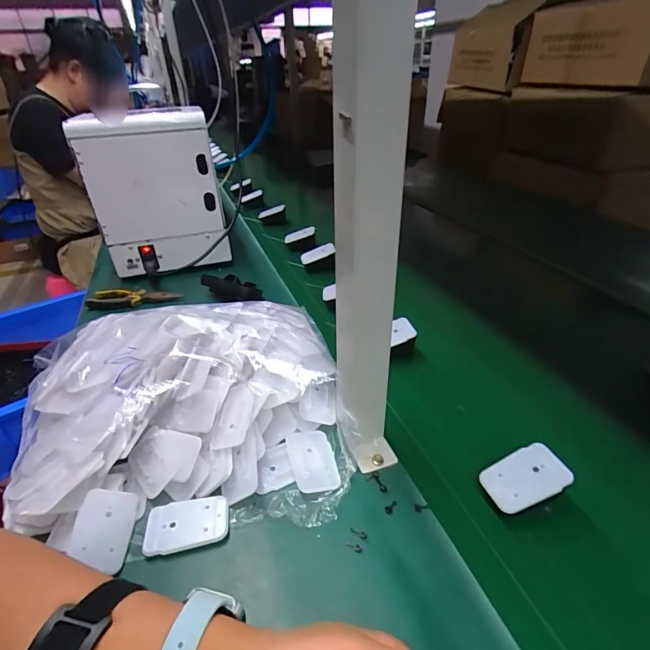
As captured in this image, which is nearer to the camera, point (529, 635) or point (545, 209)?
point (529, 635)

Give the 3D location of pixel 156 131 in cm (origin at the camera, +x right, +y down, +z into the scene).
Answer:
(-29.0, -33.3, 68.0)

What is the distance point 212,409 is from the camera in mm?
396

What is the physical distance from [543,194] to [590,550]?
1461 millimetres

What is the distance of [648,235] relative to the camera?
110.2 cm

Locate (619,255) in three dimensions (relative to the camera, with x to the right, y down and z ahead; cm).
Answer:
(85.5, -20.3, 115.1)

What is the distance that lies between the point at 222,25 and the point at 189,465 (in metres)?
1.20

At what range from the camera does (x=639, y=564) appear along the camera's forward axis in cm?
33.3

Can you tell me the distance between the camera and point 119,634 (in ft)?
0.76

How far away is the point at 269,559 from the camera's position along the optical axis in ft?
1.06

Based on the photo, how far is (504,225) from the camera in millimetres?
1631

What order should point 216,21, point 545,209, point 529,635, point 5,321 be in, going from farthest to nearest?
point 545,209
point 216,21
point 5,321
point 529,635

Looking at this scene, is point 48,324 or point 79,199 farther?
point 79,199

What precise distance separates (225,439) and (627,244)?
129.0 centimetres

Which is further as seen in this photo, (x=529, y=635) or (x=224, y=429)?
(x=224, y=429)

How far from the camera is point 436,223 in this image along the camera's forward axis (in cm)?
163.5

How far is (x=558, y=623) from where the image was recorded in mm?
294

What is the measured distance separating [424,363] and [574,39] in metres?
1.19

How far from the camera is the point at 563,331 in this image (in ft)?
2.24

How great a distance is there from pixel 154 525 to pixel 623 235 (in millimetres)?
1387

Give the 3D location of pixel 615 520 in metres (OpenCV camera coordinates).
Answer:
(0.261, 0.175, 0.355)

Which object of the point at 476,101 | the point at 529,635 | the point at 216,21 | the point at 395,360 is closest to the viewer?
the point at 529,635

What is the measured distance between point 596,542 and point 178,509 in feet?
1.21
